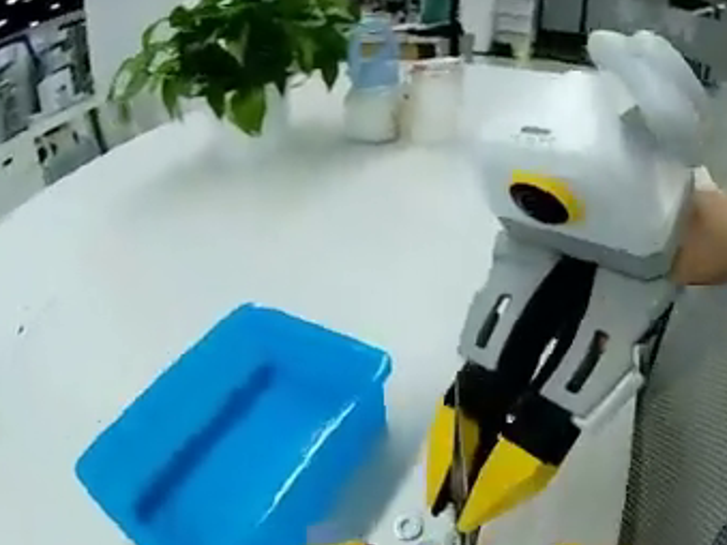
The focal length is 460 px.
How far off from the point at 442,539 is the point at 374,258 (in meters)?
0.28

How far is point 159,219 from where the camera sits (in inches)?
22.56

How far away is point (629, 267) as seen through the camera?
143mm

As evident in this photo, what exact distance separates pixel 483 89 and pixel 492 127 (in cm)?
108.9

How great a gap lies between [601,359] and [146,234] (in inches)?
21.59

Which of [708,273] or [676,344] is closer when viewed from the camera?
[708,273]

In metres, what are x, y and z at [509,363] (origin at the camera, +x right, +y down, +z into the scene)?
(0.060, 0.037, 0.176)

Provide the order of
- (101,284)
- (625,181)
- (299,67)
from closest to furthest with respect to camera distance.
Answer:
(625,181) → (101,284) → (299,67)

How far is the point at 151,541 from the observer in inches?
6.61

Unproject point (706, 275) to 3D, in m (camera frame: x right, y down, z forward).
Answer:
(0.147, -0.002, 0.156)

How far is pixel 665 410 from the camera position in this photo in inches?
9.36

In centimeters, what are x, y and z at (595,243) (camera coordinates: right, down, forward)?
(8.0, -1.2, 14.3)

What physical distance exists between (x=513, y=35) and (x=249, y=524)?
5575 mm

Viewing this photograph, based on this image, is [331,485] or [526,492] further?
[331,485]

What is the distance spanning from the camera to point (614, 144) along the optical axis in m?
0.12

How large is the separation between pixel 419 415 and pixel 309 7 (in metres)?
0.58

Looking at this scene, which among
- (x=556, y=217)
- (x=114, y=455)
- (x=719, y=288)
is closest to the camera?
(x=556, y=217)

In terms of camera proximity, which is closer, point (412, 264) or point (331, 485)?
point (331, 485)

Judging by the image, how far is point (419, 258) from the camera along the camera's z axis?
42.6 centimetres

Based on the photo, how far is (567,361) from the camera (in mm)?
154

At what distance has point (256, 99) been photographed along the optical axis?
59.8cm

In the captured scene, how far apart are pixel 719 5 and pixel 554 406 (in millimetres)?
5215

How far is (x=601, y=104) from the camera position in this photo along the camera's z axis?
12.0 cm
